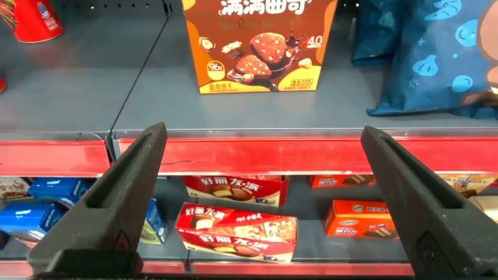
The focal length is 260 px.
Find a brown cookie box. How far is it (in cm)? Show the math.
Location: (261, 43)
Endpoints: (191, 46), (326, 46)
Size in pixels = 326 - 191 = 135 px
Actual size ~ 13.3 cm
Depth = focal length * actual size / size in pixels = 260 * 13.3 / 135 = 25.6 cm
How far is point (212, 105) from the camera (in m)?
0.28
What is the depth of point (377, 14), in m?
0.32
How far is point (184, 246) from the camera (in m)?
0.57
